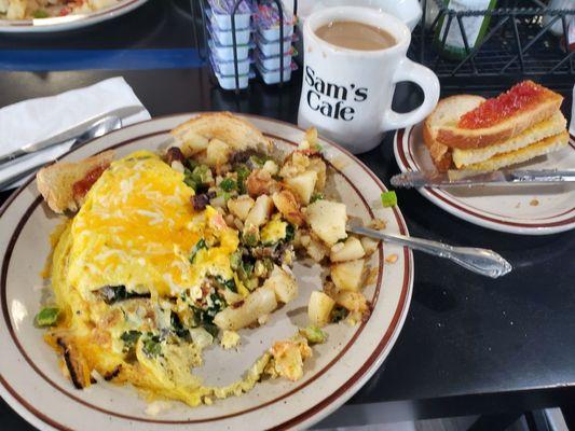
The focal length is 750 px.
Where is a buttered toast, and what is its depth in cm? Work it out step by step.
Location: (511, 126)
Edge pixels: (424, 141), (563, 116)
Size in pixels = √((563 - 424)² + (141 - 116)²) = 141 px
True size ≈ 11.4 cm
Depth = focal length · true size / size in pixels = 750 · 11.4 / 141 = 60.6 cm
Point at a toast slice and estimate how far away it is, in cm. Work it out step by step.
Location: (501, 117)
Edge pixels: (438, 141), (558, 94)
Size in pixels = √((558 - 438)² + (141 - 94)²) = 129 px
True size ≈ 10.3 cm
Depth = focal length · true size / size in pixels = 750 · 10.3 / 129 = 59.9 cm
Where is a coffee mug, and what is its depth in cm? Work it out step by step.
Location: (359, 81)
Edge pixels: (333, 8), (380, 141)
Size in pixels = √((380 - 333)² + (141 - 8)²) = 141 px
True size ≈ 10.9 cm
Depth = focal length · true size / size in pixels = 750 · 10.9 / 141 = 58.0 cm
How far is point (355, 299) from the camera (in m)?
0.490
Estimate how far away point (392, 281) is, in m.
0.499
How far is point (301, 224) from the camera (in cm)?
52.8
